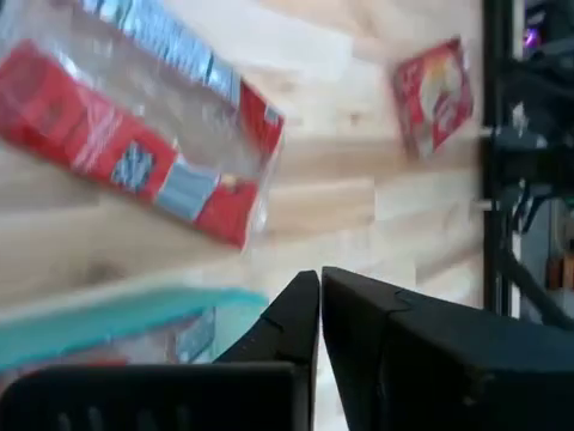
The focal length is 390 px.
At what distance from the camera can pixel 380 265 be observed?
0.46 metres

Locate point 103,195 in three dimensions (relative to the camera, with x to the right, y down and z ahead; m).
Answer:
(-0.106, -0.011, 0.220)

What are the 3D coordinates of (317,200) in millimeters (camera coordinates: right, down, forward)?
(29, -14, 372)

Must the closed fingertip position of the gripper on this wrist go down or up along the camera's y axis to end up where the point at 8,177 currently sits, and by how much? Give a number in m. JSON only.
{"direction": "up", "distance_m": 0.039}

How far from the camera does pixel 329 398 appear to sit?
1.221 feet

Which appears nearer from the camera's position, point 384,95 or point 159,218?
point 159,218

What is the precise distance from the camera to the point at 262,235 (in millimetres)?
316

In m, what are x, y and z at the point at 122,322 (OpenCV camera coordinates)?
(-0.097, 0.063, 0.225)

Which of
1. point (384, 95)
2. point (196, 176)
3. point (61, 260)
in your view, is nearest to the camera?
point (61, 260)

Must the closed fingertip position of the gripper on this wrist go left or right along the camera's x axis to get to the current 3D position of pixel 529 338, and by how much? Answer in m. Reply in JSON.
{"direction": "right", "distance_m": 0.024}

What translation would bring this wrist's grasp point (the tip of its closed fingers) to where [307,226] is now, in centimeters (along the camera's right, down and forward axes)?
(1.1, -1.0, 25.0)

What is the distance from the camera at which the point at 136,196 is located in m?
0.24

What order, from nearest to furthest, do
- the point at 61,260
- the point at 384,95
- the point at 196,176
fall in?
the point at 61,260 → the point at 196,176 → the point at 384,95

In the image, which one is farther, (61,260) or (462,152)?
(462,152)

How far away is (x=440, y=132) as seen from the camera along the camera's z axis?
0.54 meters

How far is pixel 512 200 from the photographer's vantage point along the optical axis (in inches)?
23.21

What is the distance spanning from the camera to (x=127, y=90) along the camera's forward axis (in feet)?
0.76

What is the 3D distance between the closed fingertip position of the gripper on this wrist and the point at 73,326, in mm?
160

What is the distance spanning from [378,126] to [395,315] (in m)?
0.42

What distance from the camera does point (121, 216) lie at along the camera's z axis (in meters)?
0.23

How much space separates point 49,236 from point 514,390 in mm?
218

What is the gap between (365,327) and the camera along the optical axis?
0.07 metres

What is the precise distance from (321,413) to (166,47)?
1.109 ft

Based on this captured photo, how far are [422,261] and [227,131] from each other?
0.36 m

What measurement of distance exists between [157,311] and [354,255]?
233 mm

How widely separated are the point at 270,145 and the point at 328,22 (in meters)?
0.16

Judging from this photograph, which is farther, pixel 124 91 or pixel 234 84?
pixel 234 84
